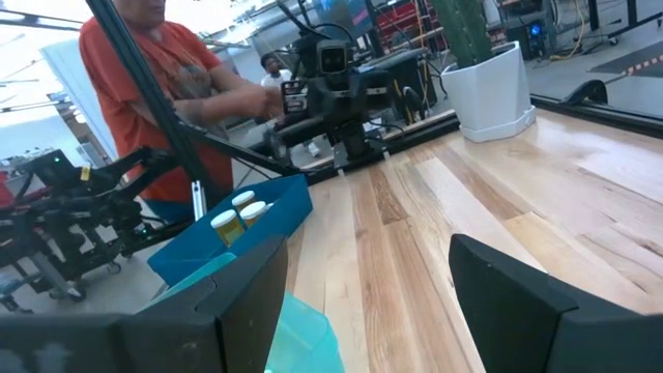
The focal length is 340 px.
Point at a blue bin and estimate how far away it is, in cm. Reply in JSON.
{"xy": [197, 247], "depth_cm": 61.8}
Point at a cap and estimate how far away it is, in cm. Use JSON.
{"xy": [224, 218], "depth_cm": 57.9}
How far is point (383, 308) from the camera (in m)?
0.344
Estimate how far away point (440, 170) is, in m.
0.586
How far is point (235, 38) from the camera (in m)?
4.505
